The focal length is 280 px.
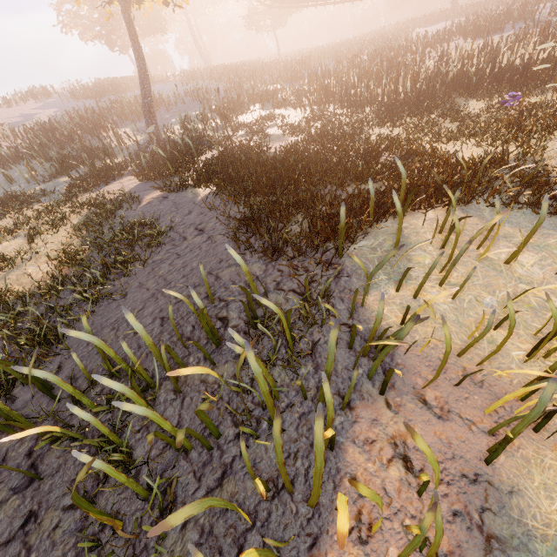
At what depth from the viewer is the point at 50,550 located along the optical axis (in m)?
2.37

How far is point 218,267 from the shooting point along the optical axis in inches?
210

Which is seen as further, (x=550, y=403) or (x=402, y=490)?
(x=550, y=403)

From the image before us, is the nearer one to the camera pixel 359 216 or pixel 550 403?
pixel 550 403

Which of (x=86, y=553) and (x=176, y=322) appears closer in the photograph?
(x=86, y=553)

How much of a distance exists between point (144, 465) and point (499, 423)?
3633 millimetres

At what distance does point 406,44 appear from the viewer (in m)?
21.0

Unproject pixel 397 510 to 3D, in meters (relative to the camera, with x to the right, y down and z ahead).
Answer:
(0.95, 1.86, 2.24)

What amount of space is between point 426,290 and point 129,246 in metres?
6.27

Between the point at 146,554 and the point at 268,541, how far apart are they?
1.08 m

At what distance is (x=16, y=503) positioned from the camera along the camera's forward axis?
274 cm

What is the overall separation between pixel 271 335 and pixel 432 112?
12270 millimetres

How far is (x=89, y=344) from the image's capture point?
4395 mm

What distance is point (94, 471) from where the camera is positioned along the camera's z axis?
2820 millimetres

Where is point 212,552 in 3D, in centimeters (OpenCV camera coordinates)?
(-50, 210, 213)

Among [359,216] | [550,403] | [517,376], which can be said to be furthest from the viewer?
[359,216]

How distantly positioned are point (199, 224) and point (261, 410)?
17.3 ft

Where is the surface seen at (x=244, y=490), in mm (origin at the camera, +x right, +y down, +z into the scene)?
(-290, 1832, 2408)

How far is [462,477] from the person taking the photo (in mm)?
2451

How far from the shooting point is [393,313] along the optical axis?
3.88m

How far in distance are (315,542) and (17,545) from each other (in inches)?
103

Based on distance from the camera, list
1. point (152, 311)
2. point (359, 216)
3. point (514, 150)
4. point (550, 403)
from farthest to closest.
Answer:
point (514, 150) → point (359, 216) → point (152, 311) → point (550, 403)

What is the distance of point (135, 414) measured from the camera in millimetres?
3229
